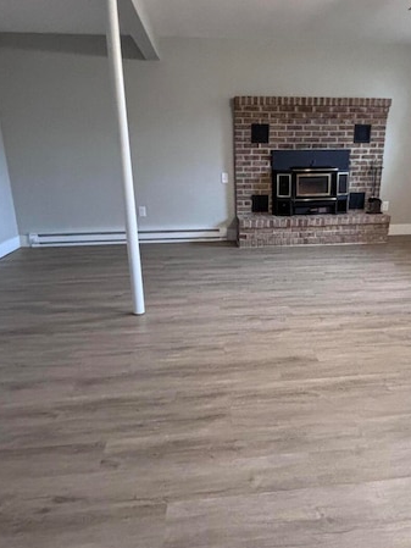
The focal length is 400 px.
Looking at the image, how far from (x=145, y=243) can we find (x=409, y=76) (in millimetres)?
4205

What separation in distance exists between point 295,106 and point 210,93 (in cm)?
112

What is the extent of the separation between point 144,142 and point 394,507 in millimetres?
4973

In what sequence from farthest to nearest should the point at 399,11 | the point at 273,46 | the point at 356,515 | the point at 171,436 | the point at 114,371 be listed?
the point at 273,46 > the point at 399,11 > the point at 114,371 > the point at 171,436 > the point at 356,515

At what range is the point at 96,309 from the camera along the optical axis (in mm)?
3366

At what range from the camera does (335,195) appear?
17.4 feet

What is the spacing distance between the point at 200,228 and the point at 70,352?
10.6ft

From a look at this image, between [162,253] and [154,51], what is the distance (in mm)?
2304

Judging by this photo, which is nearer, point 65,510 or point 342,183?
point 65,510

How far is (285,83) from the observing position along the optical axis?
518 centimetres

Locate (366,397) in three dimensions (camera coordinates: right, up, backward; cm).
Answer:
(84, -64, -194)

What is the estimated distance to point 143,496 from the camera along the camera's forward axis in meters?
1.50

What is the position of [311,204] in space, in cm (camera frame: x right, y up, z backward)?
(148, 94, -529)

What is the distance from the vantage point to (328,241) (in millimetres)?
5154

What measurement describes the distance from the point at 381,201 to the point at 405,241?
64 cm

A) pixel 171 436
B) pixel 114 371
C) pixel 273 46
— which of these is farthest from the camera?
pixel 273 46

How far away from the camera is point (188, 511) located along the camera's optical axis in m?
1.40

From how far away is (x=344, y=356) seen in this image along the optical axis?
2.35 m

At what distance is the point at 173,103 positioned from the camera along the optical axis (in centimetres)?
527

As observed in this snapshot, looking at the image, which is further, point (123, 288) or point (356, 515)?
point (123, 288)

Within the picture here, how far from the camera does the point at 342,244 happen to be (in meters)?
5.14

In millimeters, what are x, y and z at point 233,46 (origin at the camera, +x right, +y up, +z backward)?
(405, 2853, -5111)
